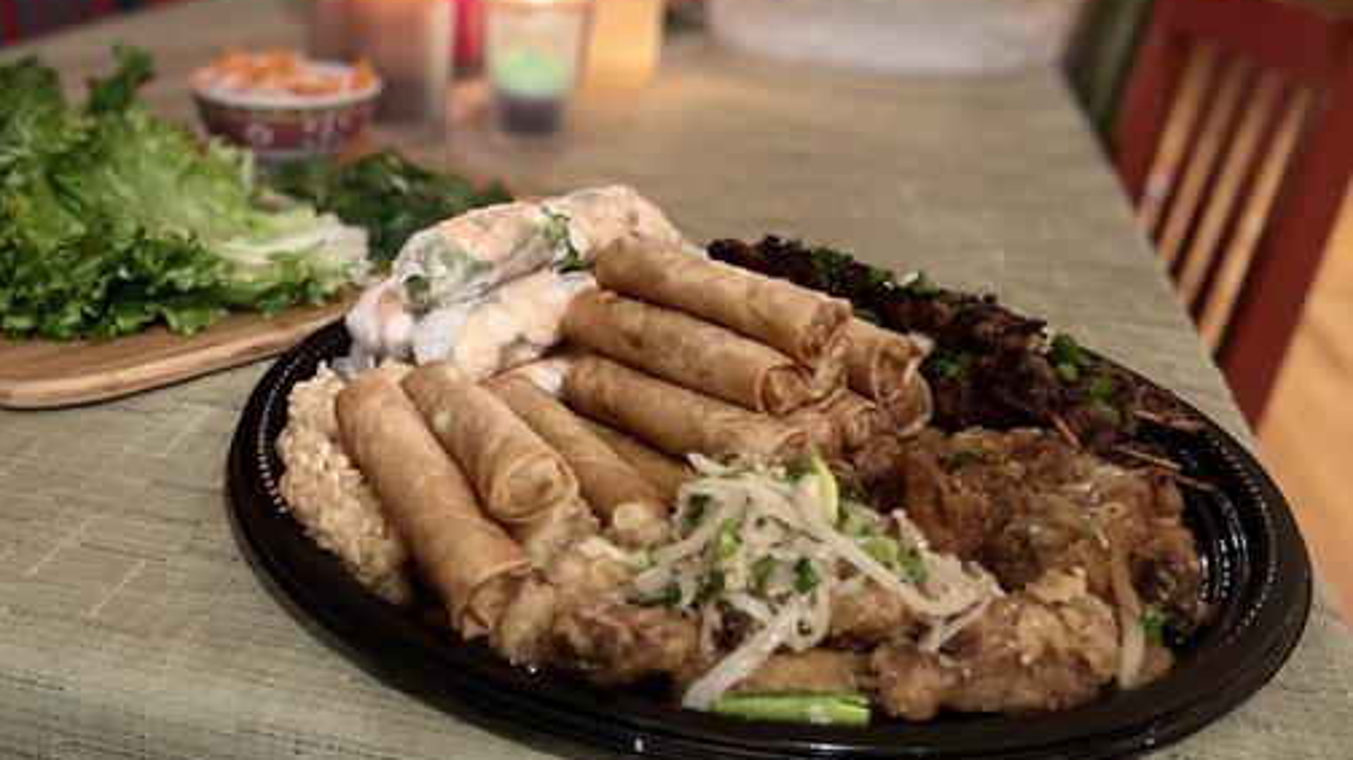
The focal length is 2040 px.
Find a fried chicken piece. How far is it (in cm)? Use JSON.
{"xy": [1005, 661], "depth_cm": 67.8}
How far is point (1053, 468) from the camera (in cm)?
79.5
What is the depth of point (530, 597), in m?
0.696
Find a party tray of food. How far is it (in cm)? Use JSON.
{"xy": [761, 511], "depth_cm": 71.7}
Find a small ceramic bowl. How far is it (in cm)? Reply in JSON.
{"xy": [288, 116], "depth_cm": 126.2}
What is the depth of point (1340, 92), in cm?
122.1
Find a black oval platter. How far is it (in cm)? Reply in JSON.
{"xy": [801, 750], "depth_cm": 64.1}
